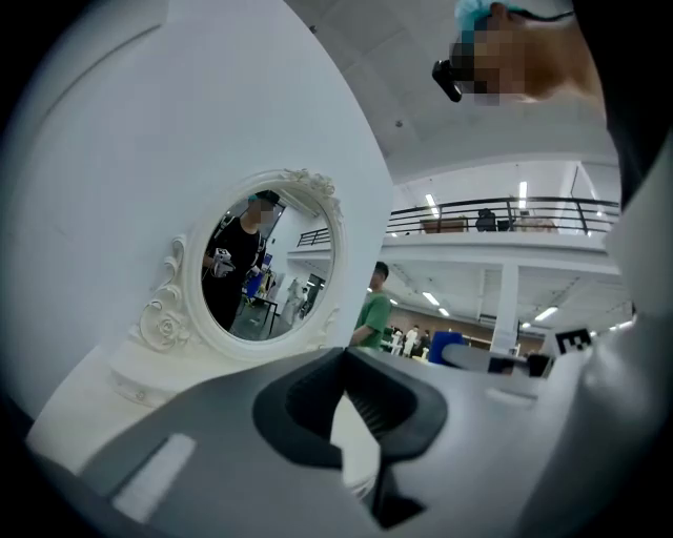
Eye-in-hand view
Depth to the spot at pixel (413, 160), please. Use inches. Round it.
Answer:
136 in
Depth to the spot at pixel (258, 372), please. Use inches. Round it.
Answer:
3 in
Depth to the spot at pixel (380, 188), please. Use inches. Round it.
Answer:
35 in
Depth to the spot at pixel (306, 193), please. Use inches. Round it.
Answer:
22 in
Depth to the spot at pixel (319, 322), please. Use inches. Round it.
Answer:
24 in
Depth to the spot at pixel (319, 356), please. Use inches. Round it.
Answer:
4 in
